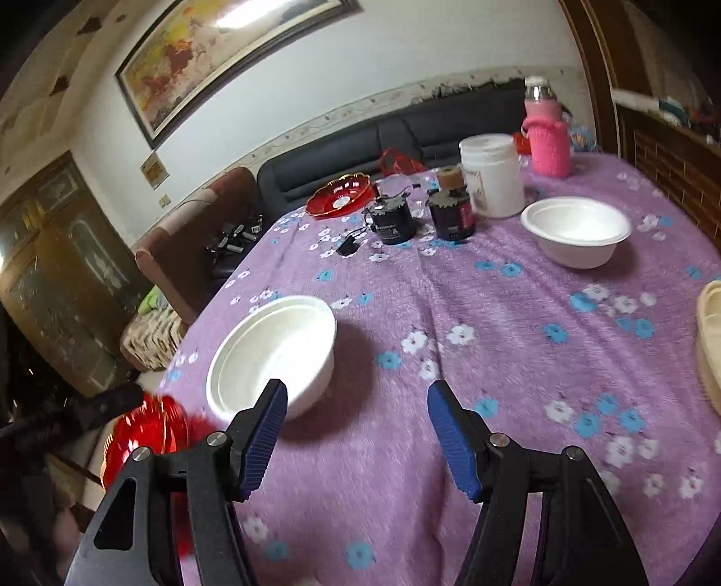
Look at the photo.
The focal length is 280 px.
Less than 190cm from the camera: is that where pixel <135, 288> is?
No.
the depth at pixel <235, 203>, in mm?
That's 1515mm.
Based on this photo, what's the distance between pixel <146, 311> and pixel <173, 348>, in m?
Close to 0.705m.
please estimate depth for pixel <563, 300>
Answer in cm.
The depth is 20.8cm.
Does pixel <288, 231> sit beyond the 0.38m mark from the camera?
Yes.
